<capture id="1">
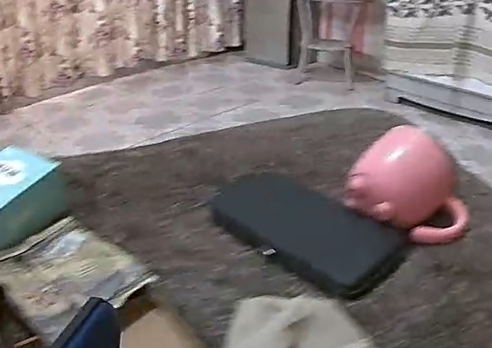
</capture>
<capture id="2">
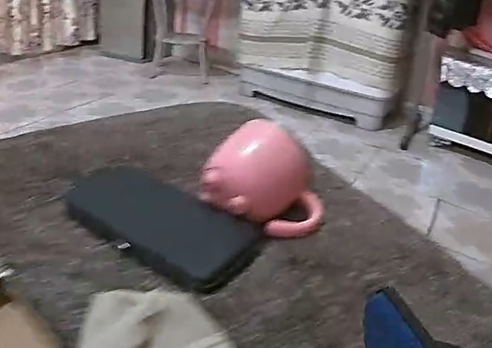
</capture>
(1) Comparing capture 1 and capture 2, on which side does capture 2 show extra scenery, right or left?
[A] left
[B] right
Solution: B
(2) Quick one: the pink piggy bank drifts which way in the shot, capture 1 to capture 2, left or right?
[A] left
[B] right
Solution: A
